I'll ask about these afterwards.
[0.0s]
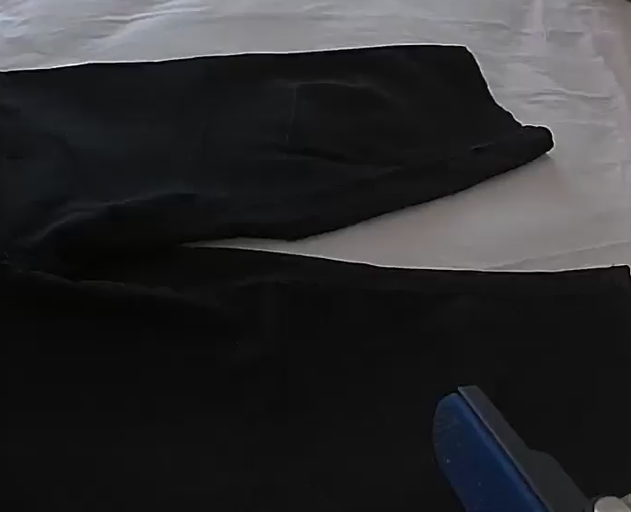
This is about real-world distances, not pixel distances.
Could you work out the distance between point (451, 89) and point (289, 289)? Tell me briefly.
Around 29.8cm.
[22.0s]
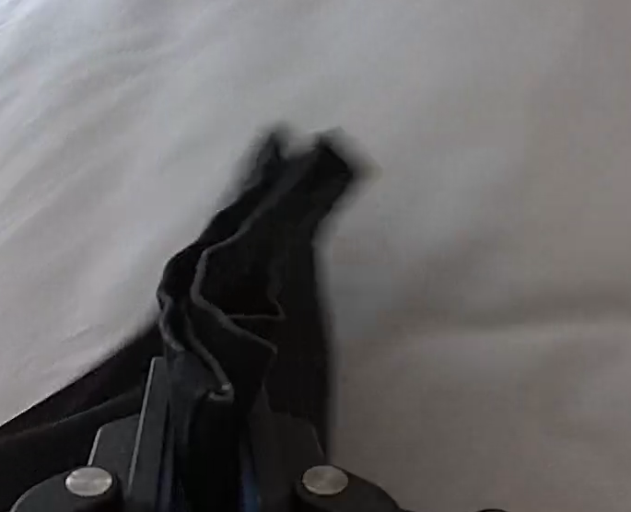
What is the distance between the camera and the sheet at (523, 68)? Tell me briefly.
About 28.4cm.
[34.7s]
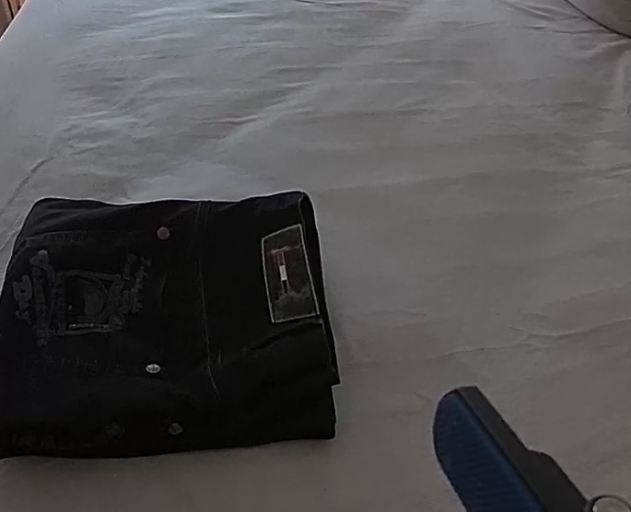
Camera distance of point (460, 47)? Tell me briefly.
Approximately 83.5cm.
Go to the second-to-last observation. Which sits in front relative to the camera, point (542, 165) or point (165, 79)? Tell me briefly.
Point (542, 165) is closer.
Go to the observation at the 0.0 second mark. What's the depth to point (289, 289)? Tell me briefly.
Maybe 34.2cm.
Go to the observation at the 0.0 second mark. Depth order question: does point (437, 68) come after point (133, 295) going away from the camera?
Yep.
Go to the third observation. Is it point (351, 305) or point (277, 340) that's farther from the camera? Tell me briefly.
Looks like point (351, 305).
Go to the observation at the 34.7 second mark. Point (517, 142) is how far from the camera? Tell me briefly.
Approximately 65.2cm.
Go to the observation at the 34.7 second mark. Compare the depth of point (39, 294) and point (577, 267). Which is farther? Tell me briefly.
It's point (577, 267).
